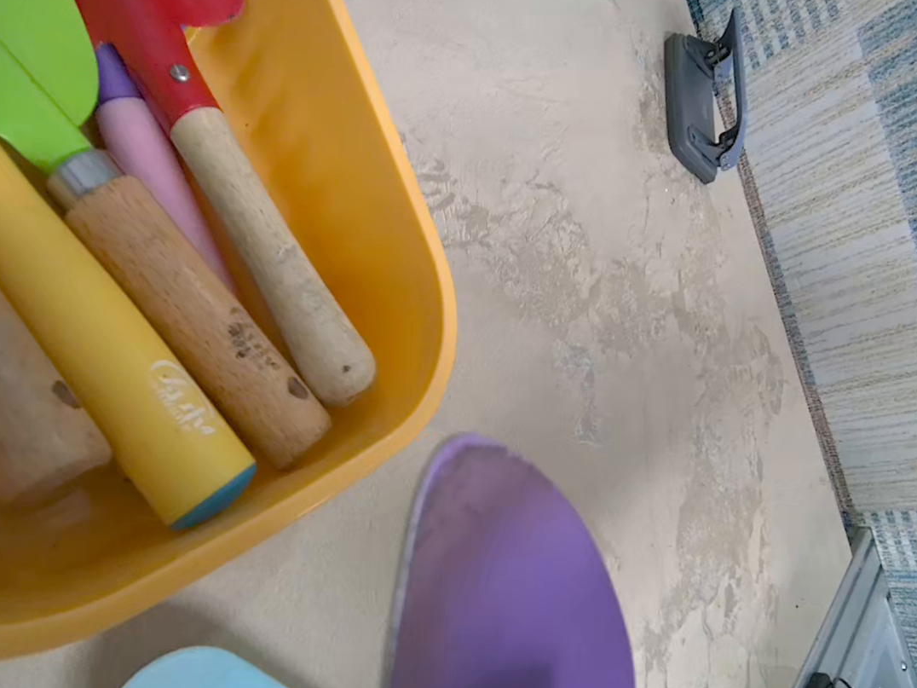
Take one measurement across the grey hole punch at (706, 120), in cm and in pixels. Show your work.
Actual size ≈ 11.2 cm
Opposite edges: (702, 39), (710, 181)
Apparent size = sqrt((710 - 702)^2 + (181 - 39)^2) = 142 px
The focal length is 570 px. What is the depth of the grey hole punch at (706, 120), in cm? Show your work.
Depth = focal length * actual size / apparent size = 570 * 11.2 / 142 = 45.0 cm
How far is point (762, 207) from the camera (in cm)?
57.1
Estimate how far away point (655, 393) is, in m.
0.369
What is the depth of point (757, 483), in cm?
44.4
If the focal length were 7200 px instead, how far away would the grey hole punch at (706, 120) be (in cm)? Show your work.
Depth = focal length * actual size / apparent size = 7200 * 11.2 / 142 = 567.9 cm
